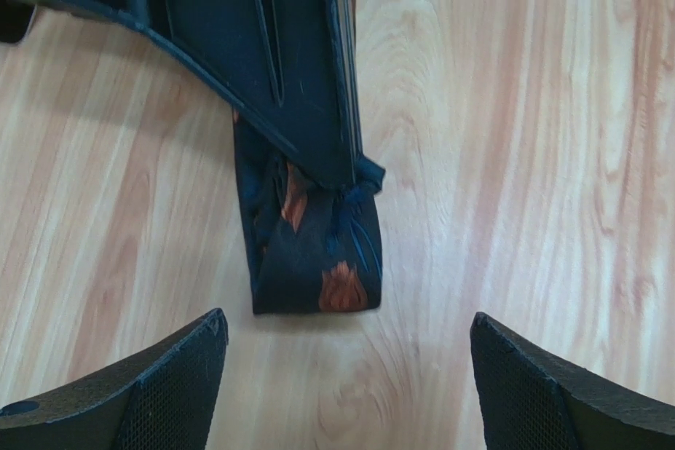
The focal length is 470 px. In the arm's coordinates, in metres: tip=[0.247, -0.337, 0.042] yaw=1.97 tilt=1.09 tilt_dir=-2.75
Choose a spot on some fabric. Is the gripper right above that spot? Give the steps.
Fabric: at (309, 223)
Going straight down, the gripper lands at: (347, 335)
Gap right in the image ≈ -0.013 m
Gap up in the image ≈ 0.036 m
Image right, in the arm's axes = (cos(yaw), sin(yaw)) = (cos(1.97), sin(1.97)) = (-0.389, 0.921)
Image up, in the arm's axes = (-sin(yaw), cos(yaw)) = (-0.921, -0.389)
Move = gap right * image right + gap up * image up = -0.013 * (-0.389, 0.921) + 0.036 * (-0.921, -0.389) = (-0.028, -0.026) m
Goal = tip + move = (0.247, -0.337) + (-0.028, -0.026) = (0.219, -0.363) m
Length of the move = sqrt((-0.028)^2 + (-0.026)^2) = 0.038 m
Lined up (within 0.02 m)? 0.038 >= 0.02, so no
